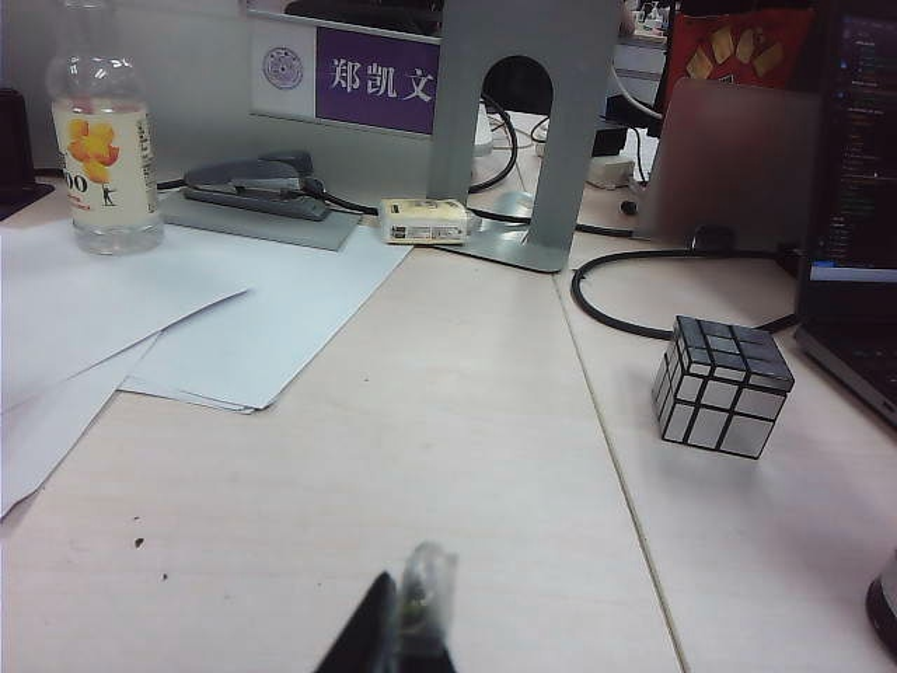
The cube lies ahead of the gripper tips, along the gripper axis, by 23.4 centimetres.
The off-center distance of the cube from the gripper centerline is 15.4 centimetres right.
